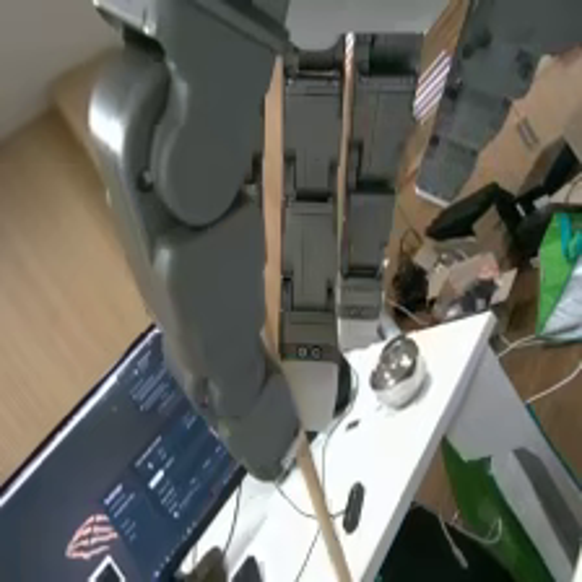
Please tell me whether the point at (466, 552) or the point at (448, 253) is farther from the camera.
The point at (448, 253).
Can you estimate how far the point at (22, 370) is from the point at (440, 37)? Round it.
334 centimeters.
which one closer to camera, the point at (440, 37) or the point at (22, 370)?
The point at (22, 370).
Say the depth of the point at (388, 455). Round it.
60 centimeters.
